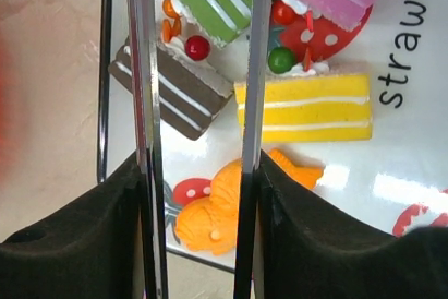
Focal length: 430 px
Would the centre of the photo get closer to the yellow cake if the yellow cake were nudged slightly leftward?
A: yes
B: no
A
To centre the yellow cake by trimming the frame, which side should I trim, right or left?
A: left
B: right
A
